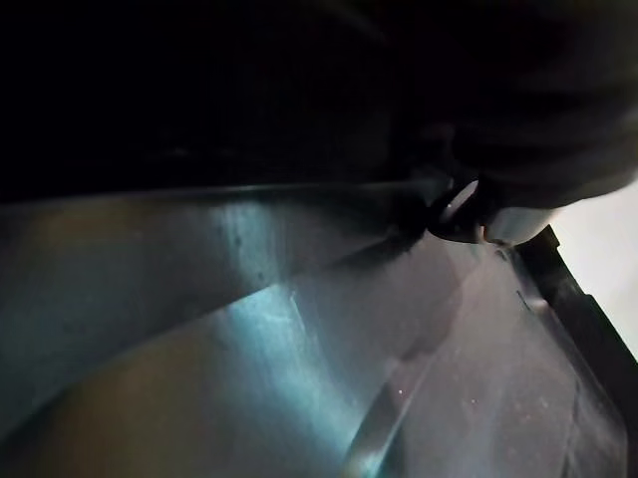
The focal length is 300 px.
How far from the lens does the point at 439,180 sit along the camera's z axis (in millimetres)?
110

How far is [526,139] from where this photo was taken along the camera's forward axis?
0.066 m

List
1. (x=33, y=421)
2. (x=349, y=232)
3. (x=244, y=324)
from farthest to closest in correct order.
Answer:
(x=349, y=232) → (x=244, y=324) → (x=33, y=421)

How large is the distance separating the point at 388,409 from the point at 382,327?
2.2cm

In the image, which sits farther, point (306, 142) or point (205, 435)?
point (306, 142)

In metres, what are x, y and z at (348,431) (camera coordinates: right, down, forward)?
(0.004, 0.041, 0.067)

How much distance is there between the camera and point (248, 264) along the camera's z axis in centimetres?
6.9

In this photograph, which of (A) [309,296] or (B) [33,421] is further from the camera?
(A) [309,296]

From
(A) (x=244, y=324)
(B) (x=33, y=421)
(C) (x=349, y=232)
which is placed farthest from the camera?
(C) (x=349, y=232)

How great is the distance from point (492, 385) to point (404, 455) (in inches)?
2.11

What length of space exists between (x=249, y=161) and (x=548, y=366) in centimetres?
18.6

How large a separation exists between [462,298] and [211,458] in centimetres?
11.0

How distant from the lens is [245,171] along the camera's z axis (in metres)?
0.070

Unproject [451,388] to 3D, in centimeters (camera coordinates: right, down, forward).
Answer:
(4.1, 4.6, 10.1)

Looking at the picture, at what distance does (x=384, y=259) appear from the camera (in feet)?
0.328

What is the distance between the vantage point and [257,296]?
68 mm

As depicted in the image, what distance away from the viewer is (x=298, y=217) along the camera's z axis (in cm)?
7.9

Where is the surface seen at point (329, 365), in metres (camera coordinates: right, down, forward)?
(0.000, 0.028, 0.071)

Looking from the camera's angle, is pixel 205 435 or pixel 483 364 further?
pixel 483 364

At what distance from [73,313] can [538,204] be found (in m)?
0.099

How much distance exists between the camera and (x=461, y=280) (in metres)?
0.133

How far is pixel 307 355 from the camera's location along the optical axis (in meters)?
0.069
